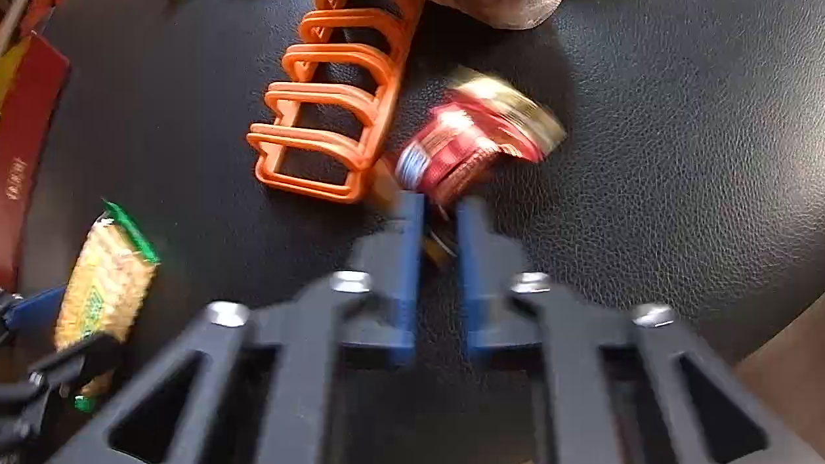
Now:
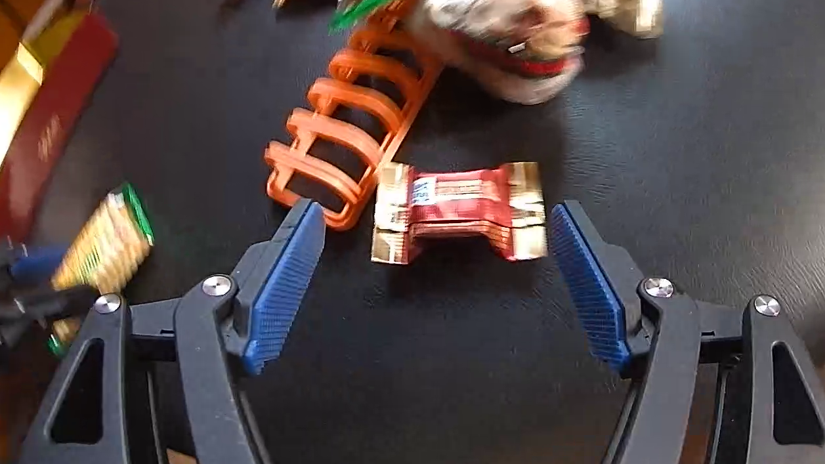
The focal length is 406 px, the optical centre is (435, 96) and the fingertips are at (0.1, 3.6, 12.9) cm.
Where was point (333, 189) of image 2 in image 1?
[333, 157]
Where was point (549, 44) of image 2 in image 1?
out of view
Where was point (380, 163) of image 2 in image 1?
[378, 118]
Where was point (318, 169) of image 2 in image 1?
[313, 140]
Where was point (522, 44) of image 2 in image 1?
out of view
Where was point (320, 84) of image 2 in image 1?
[293, 51]
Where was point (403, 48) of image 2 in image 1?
out of view
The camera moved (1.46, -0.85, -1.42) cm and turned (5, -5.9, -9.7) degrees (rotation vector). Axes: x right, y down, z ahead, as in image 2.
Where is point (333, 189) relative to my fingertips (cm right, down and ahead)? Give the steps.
Match in image 1: (333, 157)
Lens distortion: small
Corrected for the turn = (333, 157) rotated by (-5, 5.9, 9.7) degrees = (363, 177)
Shift in x = 363 − 333 = 30 px
Pixels from centre = 363 − 435 = -72 px
Depth = (focal length × move right − pixels from centre × move ahead) / shift = (406 × 1.46 − (-72) × (-1.42)) / 30 = (592.76 − 102.24) / 30 = 490.52 / 30 = 16.4 cm
Right of the camera ≈ -4.3 cm
Down from the camera ≈ 3.9 cm
From the fingertips = (right, down, depth) − fingertips = (-4.3, 3.9, 16.4) − (0.1, 3.6, 12.9) = (-4.4, 0.3, 3.5) cm
Between the fingers? no
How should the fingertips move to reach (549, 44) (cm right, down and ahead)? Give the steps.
Match in image 1: out of view, so can't triangulate
Depth by eye ≈ 13.9 cm
Right of the camera ≈ 4.1 cm
Down from the camera ≈ -1.8 cm
From the fingertips = (right, down, depth) − fingertips = (4.1, -1.8, 13.9) − (0.1, 3.6, 12.9) = (4.0, -5.4, 1.0) cm
Between the fingers? no
